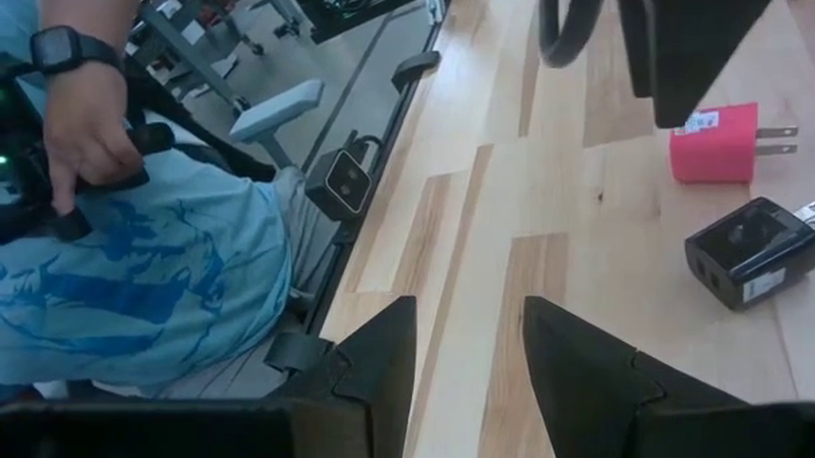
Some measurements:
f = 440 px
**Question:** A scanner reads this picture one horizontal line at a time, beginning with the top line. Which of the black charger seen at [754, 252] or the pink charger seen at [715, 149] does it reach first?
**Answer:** the pink charger

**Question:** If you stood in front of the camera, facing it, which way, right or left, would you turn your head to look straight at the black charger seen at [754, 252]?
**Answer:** left

